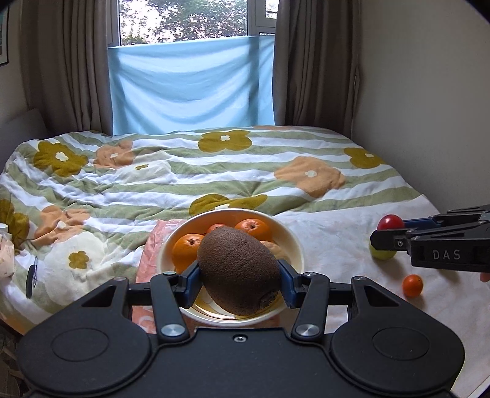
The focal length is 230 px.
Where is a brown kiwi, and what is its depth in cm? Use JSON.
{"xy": [240, 274], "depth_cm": 11.7}
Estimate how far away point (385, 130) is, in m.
1.057
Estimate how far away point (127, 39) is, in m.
1.033
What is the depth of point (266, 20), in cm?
109.6
